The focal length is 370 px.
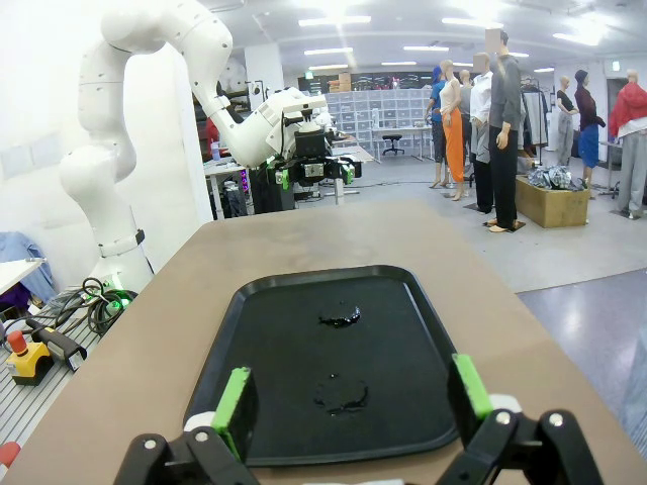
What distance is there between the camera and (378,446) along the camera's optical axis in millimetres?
251

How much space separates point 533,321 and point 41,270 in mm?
2612

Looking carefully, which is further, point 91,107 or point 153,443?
point 91,107

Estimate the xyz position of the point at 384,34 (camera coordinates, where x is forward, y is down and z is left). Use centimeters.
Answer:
(489.3, -335.5, -103.0)

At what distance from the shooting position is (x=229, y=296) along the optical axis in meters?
0.541

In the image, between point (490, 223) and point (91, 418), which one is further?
point (490, 223)

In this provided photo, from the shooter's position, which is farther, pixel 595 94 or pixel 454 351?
pixel 595 94

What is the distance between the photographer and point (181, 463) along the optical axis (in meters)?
0.082

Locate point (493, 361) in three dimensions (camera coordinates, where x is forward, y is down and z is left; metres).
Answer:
(0.314, 0.102, -0.168)

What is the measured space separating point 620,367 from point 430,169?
4411 mm

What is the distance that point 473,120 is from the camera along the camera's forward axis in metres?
3.441

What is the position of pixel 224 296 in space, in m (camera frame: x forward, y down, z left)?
(0.544, 0.064, 0.140)

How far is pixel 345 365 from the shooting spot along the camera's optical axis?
1.144 feet

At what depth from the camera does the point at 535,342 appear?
32.5 cm

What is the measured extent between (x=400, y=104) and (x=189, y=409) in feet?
18.814

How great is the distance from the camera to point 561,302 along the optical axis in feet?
6.412

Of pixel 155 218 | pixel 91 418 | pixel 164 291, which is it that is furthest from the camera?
pixel 155 218

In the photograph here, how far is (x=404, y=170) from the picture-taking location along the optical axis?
5376 millimetres

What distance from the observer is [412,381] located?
31.2 cm

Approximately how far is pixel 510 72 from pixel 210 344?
3.145m

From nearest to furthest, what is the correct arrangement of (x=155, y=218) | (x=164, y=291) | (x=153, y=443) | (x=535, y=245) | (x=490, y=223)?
(x=153, y=443) → (x=164, y=291) → (x=155, y=218) → (x=535, y=245) → (x=490, y=223)

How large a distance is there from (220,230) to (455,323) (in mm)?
654

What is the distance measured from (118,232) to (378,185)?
4.340 meters
